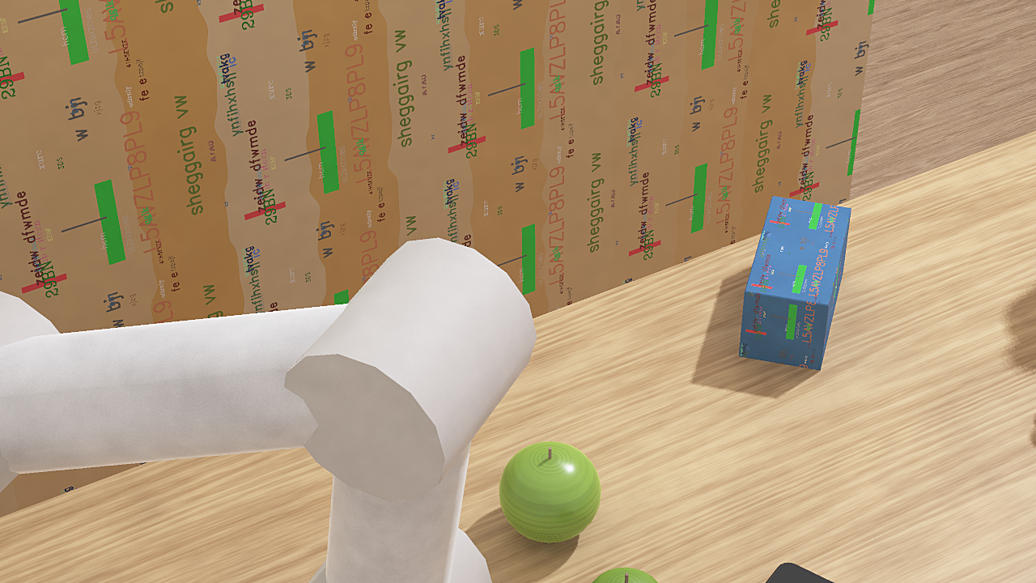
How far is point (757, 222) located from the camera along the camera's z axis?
216.4 centimetres

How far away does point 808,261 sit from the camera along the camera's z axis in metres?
1.54

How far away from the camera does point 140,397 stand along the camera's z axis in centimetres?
102.9

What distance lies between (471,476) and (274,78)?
1.513 feet

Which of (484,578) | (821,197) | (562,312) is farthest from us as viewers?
(821,197)

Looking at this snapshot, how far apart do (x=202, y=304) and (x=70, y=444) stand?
2.557ft

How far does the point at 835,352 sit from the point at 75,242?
68.7cm

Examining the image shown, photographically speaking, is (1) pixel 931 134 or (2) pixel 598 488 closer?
(2) pixel 598 488

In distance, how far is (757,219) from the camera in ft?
7.09

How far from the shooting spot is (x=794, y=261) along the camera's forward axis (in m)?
1.54

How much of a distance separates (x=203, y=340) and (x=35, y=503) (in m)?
0.89

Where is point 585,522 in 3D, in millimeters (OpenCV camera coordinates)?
(50, 169, 1374)

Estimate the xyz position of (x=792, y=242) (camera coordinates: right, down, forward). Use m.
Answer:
(0.229, -0.041, 1.562)

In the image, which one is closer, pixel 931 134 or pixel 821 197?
pixel 821 197

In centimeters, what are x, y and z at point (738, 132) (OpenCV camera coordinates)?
(24.3, -17.5, 206.1)

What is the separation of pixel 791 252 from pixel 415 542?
570 mm

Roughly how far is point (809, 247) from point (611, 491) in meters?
0.28

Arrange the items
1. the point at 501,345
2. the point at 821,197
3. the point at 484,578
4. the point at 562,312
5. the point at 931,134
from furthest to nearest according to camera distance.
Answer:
the point at 931,134
the point at 821,197
the point at 562,312
the point at 484,578
the point at 501,345

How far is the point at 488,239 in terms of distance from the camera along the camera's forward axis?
77.21 inches

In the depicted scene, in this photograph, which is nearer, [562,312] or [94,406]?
[94,406]

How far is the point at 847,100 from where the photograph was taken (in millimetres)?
2122

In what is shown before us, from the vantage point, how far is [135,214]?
1717 mm

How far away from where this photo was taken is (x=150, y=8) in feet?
5.26
